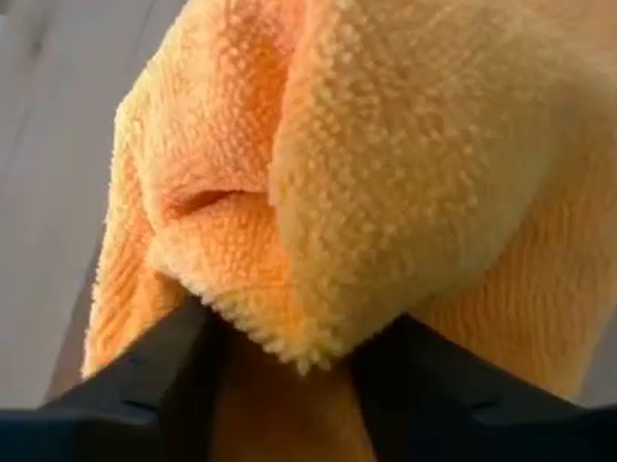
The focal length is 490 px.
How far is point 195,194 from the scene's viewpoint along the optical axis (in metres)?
0.087

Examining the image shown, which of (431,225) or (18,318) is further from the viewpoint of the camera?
(18,318)

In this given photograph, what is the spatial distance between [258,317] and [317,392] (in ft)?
0.070

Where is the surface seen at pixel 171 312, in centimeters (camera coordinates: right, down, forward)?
(-2.5, 1.5, 8.7)

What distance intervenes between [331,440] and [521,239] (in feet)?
0.163

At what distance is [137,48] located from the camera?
12.9 centimetres

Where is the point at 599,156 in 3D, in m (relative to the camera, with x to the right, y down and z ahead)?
(0.050, -0.013, 0.091)

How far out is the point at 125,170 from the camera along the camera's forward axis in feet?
0.318

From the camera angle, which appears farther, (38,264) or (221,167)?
(38,264)

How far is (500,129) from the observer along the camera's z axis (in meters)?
0.079

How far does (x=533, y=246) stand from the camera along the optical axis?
0.092 metres

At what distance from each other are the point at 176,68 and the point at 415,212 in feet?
0.163

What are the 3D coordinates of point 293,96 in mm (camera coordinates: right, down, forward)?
(-3, -21, 76)

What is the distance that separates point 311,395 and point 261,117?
5.1cm

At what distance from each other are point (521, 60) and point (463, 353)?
0.047 meters

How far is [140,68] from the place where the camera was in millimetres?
128

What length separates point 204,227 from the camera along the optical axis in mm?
86

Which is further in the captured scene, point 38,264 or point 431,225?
point 38,264

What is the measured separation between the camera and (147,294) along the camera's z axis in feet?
0.301

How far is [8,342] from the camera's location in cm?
10.4
